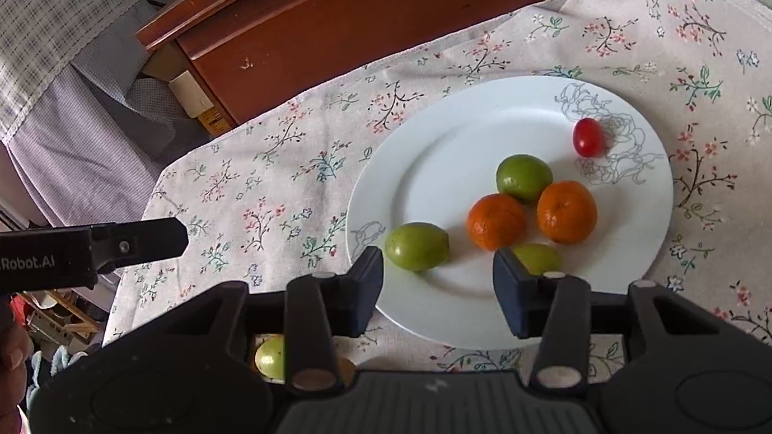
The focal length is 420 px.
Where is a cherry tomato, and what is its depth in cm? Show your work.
Pixel: (588, 136)
Edge pixels: (584, 118), (593, 158)
Apparent size = sqrt((593 - 584)^2 + (158 - 118)^2) = 41 px
Physical size ≈ 2.6 cm
Depth = focal length * physical size / apparent size = 420 * 2.6 / 41 = 26.6 cm
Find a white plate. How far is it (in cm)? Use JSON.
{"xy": [441, 163], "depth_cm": 29.4}
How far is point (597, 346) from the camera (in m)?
0.177
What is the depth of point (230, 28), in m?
0.367
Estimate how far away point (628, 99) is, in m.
0.272
